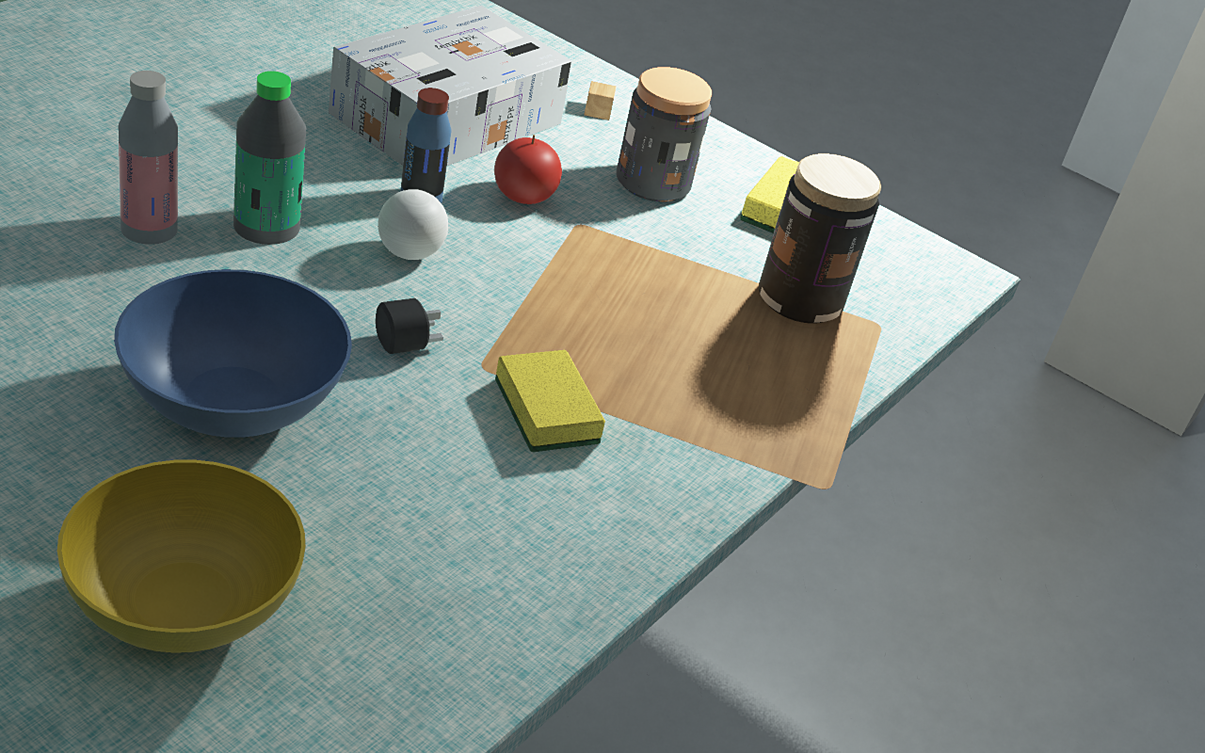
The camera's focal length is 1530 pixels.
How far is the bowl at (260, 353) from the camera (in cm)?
120.7
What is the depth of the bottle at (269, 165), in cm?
146.8
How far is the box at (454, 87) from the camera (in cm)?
165.4
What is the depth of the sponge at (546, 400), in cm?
139.3
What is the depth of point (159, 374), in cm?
125.7
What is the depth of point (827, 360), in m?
1.463
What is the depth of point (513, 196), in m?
1.557
